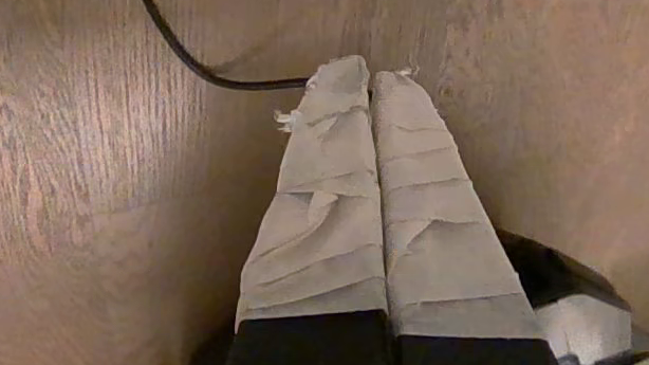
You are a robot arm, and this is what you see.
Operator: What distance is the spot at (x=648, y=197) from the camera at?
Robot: 1075 mm.
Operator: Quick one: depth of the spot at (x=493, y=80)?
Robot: 813 mm.
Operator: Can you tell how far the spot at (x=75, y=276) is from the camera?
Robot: 733 mm.
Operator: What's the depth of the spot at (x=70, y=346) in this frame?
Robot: 786 mm.
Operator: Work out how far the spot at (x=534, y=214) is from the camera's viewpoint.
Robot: 989 mm.
